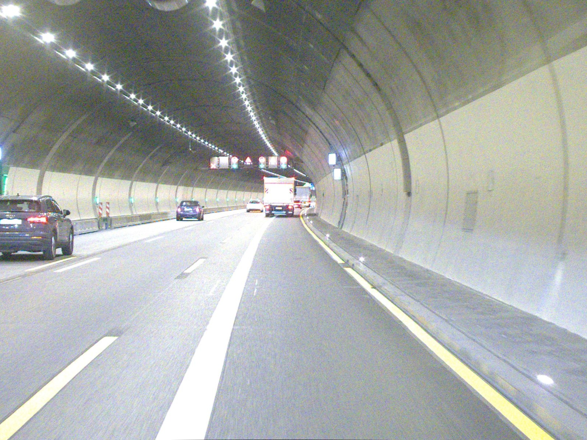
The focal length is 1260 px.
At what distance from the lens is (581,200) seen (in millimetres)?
14550

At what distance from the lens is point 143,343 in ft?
45.1

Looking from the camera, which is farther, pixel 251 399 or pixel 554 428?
pixel 251 399

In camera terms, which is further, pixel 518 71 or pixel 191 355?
pixel 518 71

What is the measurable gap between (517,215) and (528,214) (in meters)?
0.76

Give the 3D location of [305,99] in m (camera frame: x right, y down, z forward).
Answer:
(0.55, -5.60, 58.84)

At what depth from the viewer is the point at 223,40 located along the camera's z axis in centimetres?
5046

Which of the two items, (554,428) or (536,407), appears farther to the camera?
(536,407)

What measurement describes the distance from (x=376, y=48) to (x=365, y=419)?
2042 cm

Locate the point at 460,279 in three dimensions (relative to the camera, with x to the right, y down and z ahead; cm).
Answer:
(289, 102, 2171)

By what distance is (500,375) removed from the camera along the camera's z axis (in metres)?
10.9

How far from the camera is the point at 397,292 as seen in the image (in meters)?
20.3

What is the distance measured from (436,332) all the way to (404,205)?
2065cm

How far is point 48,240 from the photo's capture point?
93.7 ft

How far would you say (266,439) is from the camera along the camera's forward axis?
832 centimetres

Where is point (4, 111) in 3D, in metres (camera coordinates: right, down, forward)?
(-12.17, -4.55, 52.77)

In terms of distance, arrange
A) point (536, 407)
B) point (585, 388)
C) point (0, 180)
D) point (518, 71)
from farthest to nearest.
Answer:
point (0, 180), point (518, 71), point (585, 388), point (536, 407)

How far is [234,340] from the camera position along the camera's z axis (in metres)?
14.0

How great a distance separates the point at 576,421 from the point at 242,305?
10.3 meters

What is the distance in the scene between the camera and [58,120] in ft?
210

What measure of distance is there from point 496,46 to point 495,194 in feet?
11.1

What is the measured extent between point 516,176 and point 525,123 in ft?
4.12

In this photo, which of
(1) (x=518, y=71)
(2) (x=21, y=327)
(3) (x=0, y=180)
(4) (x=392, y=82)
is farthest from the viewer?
(3) (x=0, y=180)
